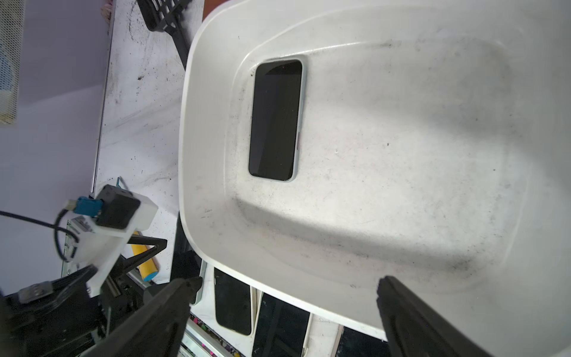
The gripper, to aim squarely at the phone near (280, 76), must move in the image up.
The left-right offset of the phone near (280, 76) with respect to the end effector is 5 millimetres to the left.
The remaining forward travel before the fingers are even with the phone near (280, 76) is 234 millimetres.
